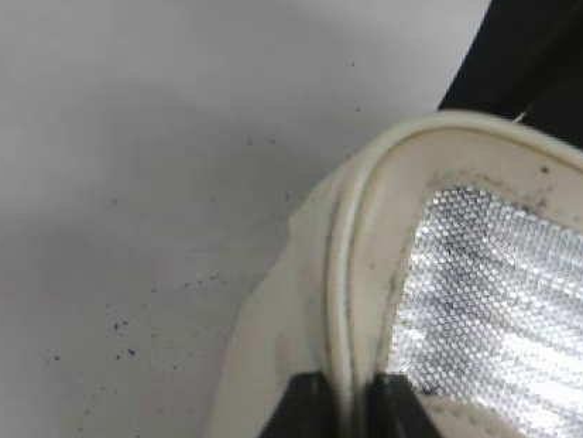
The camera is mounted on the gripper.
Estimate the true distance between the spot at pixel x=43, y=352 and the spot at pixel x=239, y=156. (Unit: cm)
10.1 cm
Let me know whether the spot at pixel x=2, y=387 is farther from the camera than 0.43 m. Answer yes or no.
No
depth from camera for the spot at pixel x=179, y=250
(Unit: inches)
10.4 in
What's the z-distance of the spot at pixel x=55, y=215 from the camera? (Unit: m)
0.262 m
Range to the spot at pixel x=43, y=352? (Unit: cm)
25.0 cm
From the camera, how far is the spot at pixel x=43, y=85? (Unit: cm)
27.2 cm
